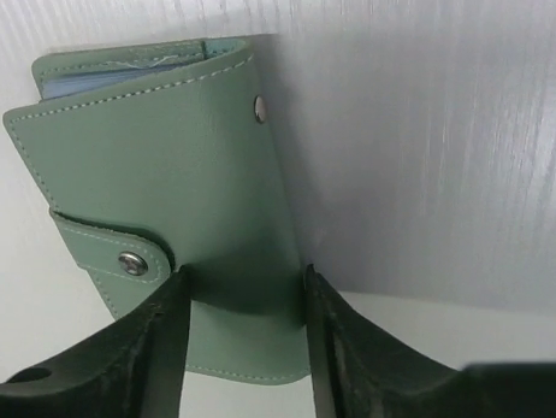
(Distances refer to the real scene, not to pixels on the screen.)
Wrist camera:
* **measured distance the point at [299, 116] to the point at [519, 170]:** 6 cm
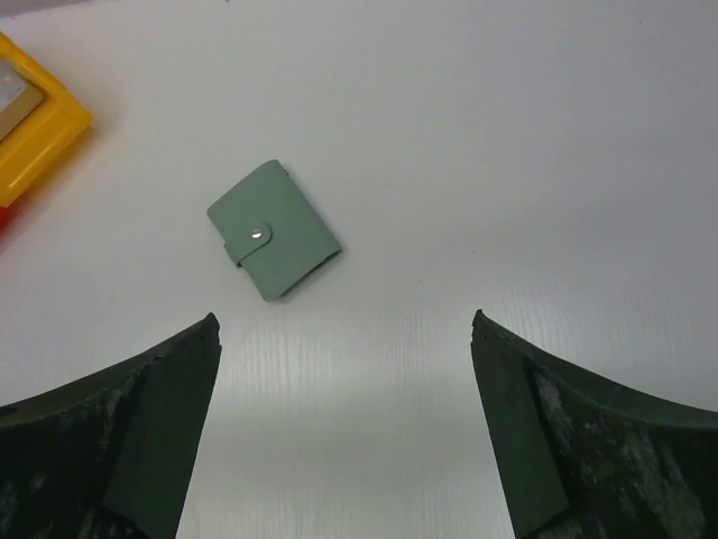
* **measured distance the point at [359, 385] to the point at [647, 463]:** 30 cm
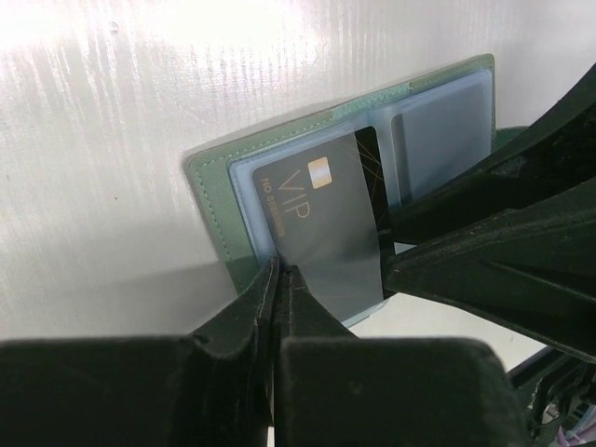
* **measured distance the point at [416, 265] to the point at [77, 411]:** 12 cm
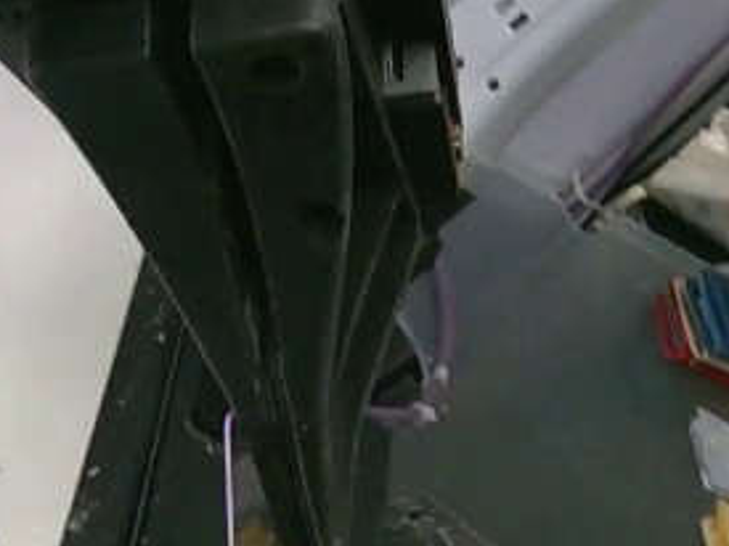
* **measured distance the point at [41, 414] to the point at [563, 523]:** 32 cm
